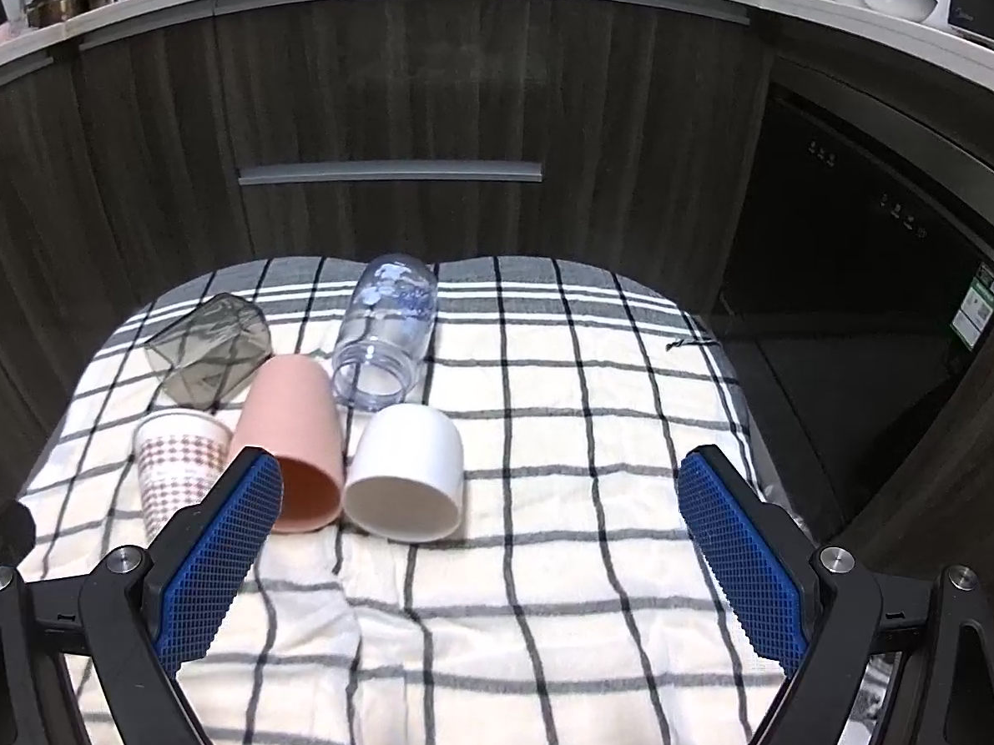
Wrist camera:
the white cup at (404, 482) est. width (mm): 63
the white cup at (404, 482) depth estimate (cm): 25.9
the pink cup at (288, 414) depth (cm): 28.7
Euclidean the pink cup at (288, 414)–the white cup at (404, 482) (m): 0.084
